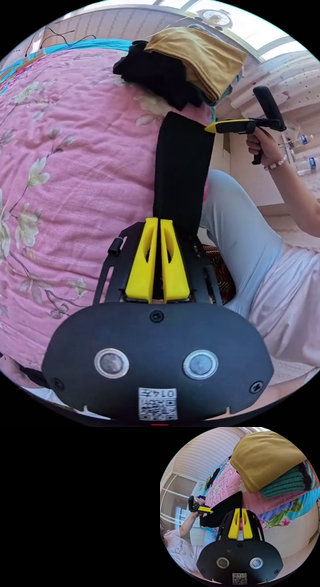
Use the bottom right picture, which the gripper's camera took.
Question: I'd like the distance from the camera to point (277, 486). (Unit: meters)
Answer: 0.066

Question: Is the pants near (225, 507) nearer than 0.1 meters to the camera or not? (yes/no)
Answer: No

